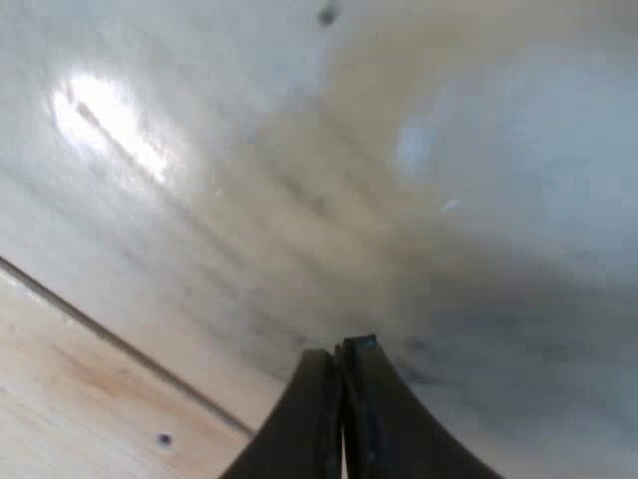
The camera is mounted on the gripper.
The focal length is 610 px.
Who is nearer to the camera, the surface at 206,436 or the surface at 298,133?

the surface at 298,133

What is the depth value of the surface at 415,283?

15.9cm

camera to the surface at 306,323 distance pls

16.4cm

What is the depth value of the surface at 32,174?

15.4cm

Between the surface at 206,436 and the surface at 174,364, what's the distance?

2.4cm

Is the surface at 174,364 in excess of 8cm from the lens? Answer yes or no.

yes

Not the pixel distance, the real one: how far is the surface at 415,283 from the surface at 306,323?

3.1cm

